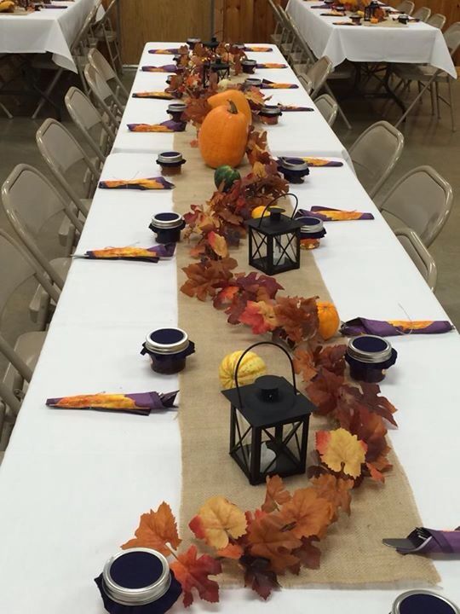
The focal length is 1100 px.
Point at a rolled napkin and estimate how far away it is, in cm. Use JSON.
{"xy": [117, 402], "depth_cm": 184.4}
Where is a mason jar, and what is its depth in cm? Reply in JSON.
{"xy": [138, 582], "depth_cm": 144.6}
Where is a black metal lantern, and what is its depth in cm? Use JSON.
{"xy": [268, 425], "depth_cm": 160.1}
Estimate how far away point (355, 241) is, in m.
2.533
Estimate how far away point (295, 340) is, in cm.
200.2
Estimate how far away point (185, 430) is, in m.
1.803
